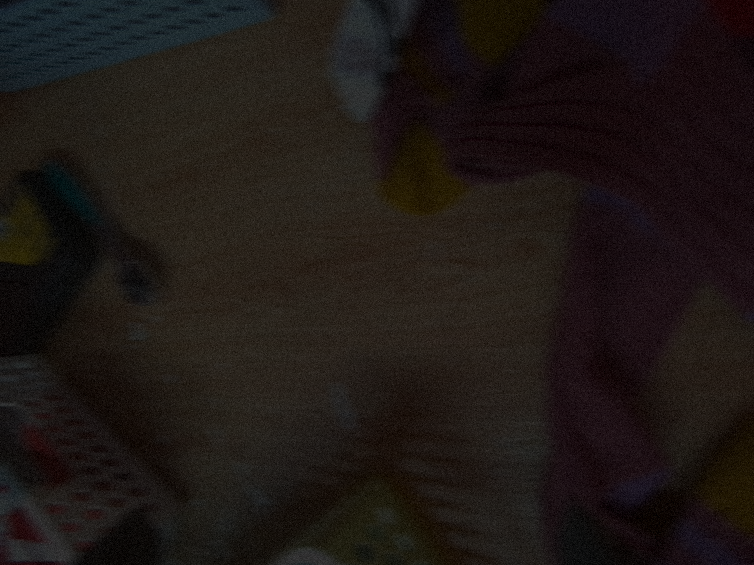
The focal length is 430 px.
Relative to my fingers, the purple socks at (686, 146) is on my right.
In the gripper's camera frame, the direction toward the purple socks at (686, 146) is up.
